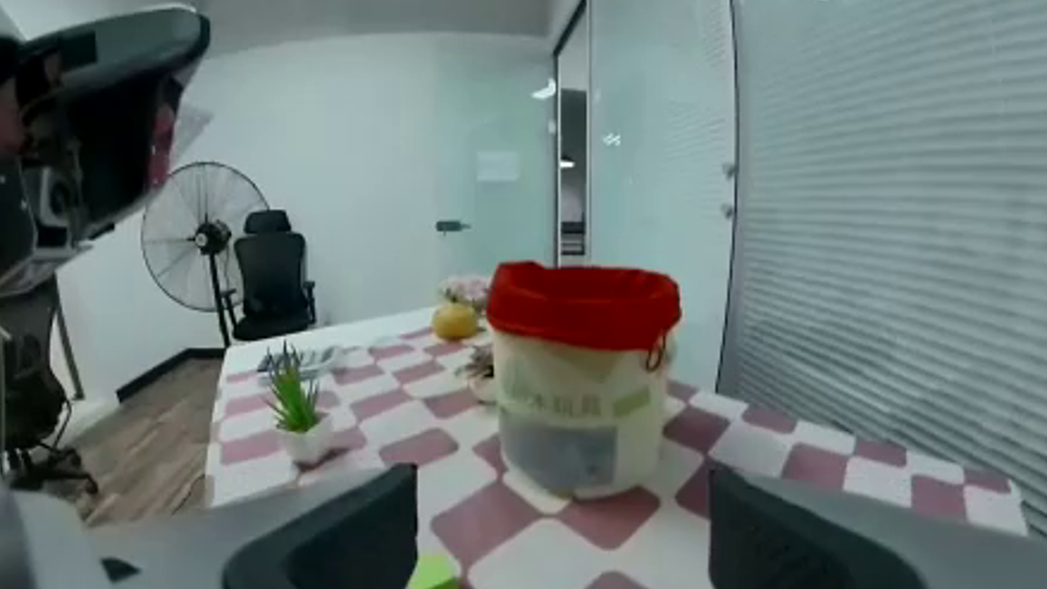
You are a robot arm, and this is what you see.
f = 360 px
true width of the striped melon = Striped melon not found
pixel of the red-rimmed white container = [566, 392]
